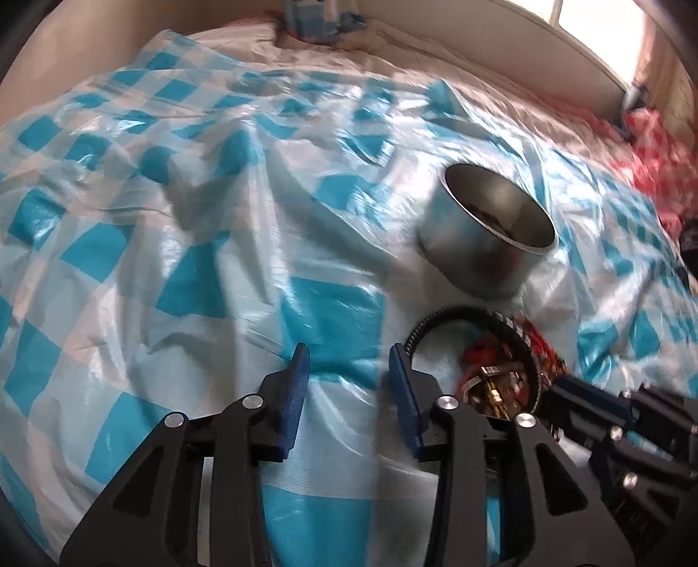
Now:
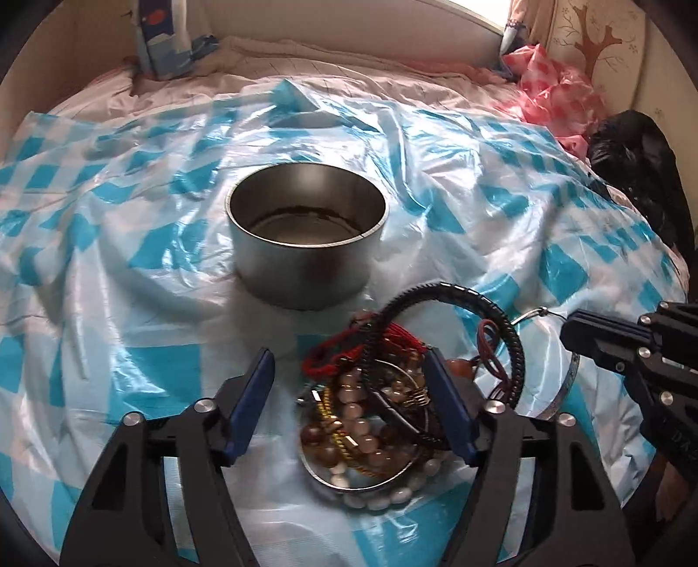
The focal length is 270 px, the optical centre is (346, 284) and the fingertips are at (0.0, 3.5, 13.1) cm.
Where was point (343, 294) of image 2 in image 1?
[505, 292]
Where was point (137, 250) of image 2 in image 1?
[317, 187]
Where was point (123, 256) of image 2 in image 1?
[303, 188]
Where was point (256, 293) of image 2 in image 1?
[439, 268]
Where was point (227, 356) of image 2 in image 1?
[411, 315]
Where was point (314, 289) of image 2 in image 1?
[488, 281]
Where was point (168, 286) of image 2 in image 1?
[359, 232]
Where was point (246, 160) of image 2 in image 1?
[416, 144]
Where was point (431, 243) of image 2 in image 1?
[569, 275]
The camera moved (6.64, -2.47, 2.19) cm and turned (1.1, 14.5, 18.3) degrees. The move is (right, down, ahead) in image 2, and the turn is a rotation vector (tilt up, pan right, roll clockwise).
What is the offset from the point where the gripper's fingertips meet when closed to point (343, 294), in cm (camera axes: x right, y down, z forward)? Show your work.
In image 1: (505, 292)
Lens distortion: too large to triangulate
Depth: about 16.0 cm
Right of the camera = (x - centre x) * depth / focal length = (343 - 346) * 16.0 / 270 = -0.2 cm
Down from the camera = (y - centre y) * depth / focal length = (294 - 284) * 16.0 / 270 = 0.6 cm
From the fingertips = (right, down, depth) - fingertips = (-0.2, 0.6, 16.0) - (0.0, 3.5, 13.1) = (-0.2, -2.9, 2.9) cm
Would the fingertips close on that exact spot? no
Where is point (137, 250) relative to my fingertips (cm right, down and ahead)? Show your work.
In image 1: (317, 187)
Lens distortion: too large to triangulate
Depth: about 15.3 cm
Right of the camera: about -15.4 cm
Down from the camera: about -2.5 cm
From the fingertips = (right, down, depth) - fingertips = (-15.4, -2.5, 15.3) - (0.0, 3.5, 13.1) = (-15.4, -6.0, 2.2) cm
Would the fingertips close on that exact spot? no
